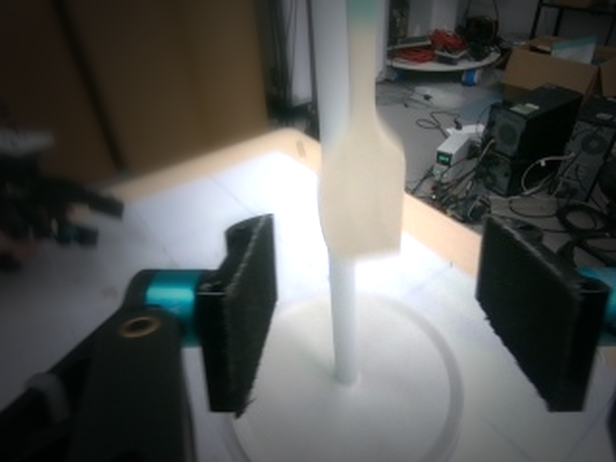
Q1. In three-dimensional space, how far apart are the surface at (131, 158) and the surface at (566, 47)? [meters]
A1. 2.45 meters

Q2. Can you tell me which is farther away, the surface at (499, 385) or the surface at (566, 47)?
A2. the surface at (566, 47)

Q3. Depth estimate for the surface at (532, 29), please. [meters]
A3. 2.93 meters

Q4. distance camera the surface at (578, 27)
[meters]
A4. 2.76 meters

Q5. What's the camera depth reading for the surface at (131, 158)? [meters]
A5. 1.87 meters

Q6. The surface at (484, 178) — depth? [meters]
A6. 1.78 meters

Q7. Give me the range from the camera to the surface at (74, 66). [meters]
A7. 1.68 meters

